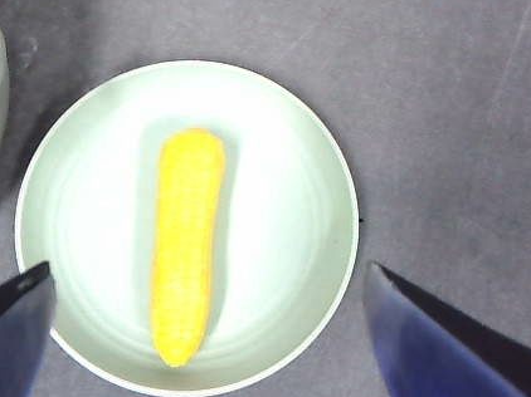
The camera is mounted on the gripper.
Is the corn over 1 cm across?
Yes.
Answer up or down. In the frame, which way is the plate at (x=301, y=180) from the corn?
Up.
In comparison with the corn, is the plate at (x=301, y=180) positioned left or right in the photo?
Right.
